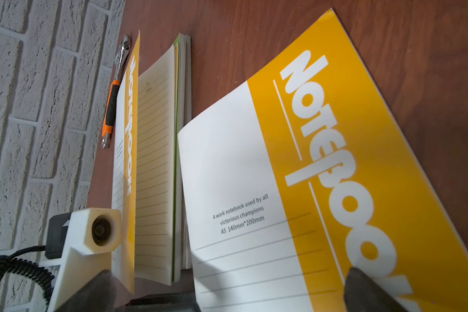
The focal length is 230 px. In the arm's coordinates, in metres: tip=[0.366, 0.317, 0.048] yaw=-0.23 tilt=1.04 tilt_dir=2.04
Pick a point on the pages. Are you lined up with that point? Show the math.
Pages: at (156, 163)
Going straight down, the gripper lands at: (287, 269)
Gap right in the picture ~ -0.128 m
Gap up in the picture ~ 0.070 m
Picture right, in the arm's axes = (cos(yaw), sin(yaw)) = (cos(-0.23), sin(-0.23)) = (0.974, -0.228)
Picture up, in the arm's axes = (-sin(yaw), cos(yaw)) = (0.228, 0.974)
Move = gap right * picture right + gap up * picture up = -0.128 * (0.974, -0.228) + 0.070 * (0.228, 0.974) = (-0.109, 0.097) m
New position = tip + move = (0.366, 0.317) + (-0.109, 0.097) = (0.257, 0.414) m
Distance to move = sqrt((-0.109)**2 + 0.097**2) = 0.146 m
Lined up (within 0.02 m)? 0.146 >= 0.02, so no
